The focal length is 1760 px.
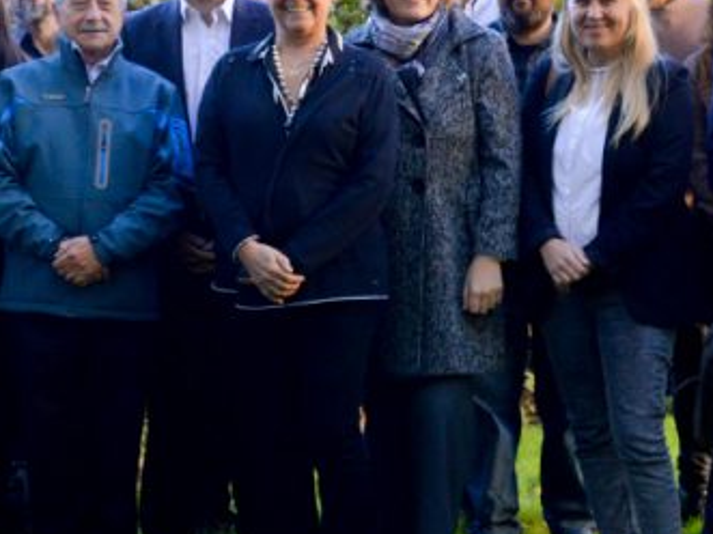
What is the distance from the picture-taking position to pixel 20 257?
5.64m

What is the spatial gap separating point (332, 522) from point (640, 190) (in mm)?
1447

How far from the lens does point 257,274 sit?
538cm

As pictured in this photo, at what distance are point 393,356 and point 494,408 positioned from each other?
808 mm

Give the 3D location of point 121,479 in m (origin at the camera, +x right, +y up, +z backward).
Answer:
(-0.78, -0.70, -5.81)

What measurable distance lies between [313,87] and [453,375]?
1035 millimetres

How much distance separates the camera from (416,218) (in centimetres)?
570

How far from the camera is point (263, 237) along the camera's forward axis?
18.0 ft

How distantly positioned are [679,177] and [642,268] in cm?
32

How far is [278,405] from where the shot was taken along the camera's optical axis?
563cm

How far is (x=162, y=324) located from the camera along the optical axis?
241 inches

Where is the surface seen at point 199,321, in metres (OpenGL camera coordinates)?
(-0.55, -0.19, -6.14)

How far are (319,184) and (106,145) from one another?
28.7 inches

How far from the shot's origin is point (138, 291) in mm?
5675

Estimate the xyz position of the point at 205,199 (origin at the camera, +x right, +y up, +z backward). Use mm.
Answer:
(-479, 216, -5567)

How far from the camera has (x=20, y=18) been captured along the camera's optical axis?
6375 millimetres

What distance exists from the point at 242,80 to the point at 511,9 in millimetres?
1208

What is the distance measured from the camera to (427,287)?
18.6ft
